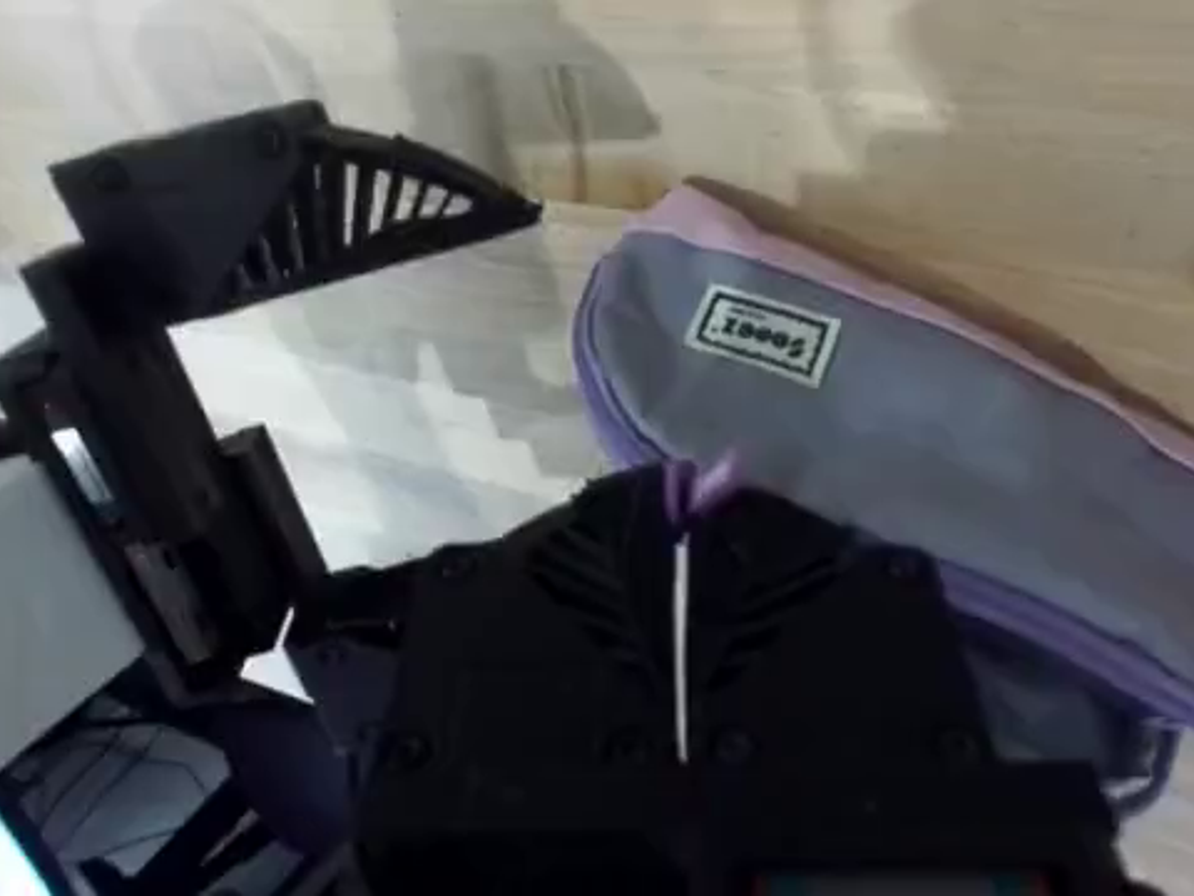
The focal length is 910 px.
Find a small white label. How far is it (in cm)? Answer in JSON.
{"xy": [757, 332], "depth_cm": 25.1}
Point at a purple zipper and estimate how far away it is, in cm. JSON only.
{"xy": [986, 598], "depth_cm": 21.7}
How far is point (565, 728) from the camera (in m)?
0.11
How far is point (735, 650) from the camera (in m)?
0.13
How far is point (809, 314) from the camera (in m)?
0.25
